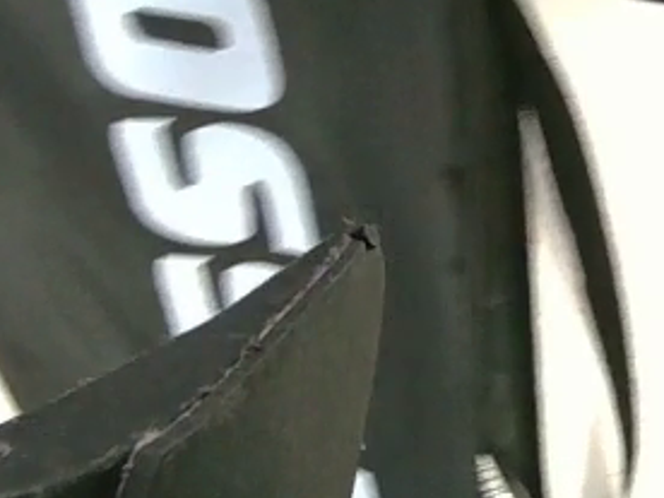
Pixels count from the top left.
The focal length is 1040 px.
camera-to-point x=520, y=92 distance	317 mm
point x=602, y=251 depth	355 mm
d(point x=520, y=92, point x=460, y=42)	36 mm
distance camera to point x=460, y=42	290 mm
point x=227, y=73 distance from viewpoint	302 mm
